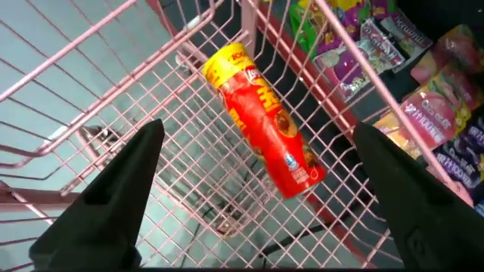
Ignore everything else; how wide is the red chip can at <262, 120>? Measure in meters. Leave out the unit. 0.056
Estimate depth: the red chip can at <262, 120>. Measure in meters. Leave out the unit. 0.287
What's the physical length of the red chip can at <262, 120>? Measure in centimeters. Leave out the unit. 19.1
